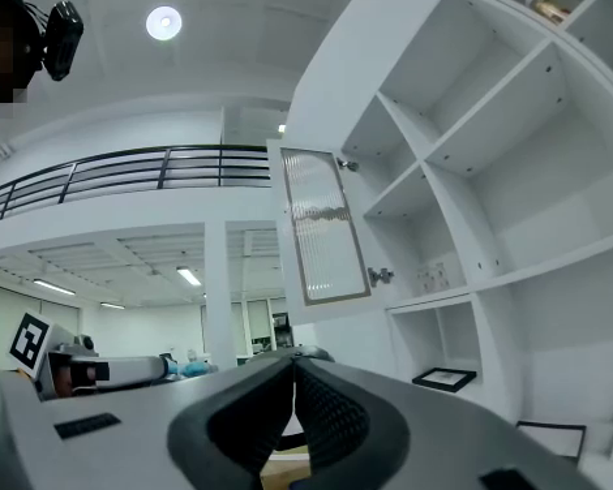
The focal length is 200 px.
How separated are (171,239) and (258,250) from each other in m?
1.27

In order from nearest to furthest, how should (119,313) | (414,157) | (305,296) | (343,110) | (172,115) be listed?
(305,296) → (414,157) → (343,110) → (172,115) → (119,313)

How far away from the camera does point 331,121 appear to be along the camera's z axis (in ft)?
4.25

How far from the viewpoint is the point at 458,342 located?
52.0 centimetres

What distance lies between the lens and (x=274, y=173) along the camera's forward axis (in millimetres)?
628

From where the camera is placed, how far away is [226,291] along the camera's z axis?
169.7 centimetres

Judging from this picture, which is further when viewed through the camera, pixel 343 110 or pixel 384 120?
pixel 343 110

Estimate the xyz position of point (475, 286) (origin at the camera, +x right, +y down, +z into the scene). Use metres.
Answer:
(0.334, 0.074, 0.317)

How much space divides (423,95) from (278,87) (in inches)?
137.88

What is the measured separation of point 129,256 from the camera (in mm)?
2362

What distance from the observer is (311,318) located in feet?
1.57

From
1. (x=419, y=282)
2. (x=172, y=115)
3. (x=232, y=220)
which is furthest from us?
(x=172, y=115)

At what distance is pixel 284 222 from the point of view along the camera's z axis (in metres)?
0.57

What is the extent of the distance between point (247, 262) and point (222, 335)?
1.79 meters

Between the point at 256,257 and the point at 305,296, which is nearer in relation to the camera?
the point at 305,296

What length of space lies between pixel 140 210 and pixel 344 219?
2.15 m

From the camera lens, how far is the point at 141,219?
1.66 meters

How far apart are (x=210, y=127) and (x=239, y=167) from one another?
4.105ft

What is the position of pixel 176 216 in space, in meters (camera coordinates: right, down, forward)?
(-1.312, -0.307, 1.782)

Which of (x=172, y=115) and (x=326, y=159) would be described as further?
(x=172, y=115)

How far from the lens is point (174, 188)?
2.07m

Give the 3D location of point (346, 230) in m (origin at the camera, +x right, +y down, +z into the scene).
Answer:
(0.126, -0.048, 0.621)

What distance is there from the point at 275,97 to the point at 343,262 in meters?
3.57
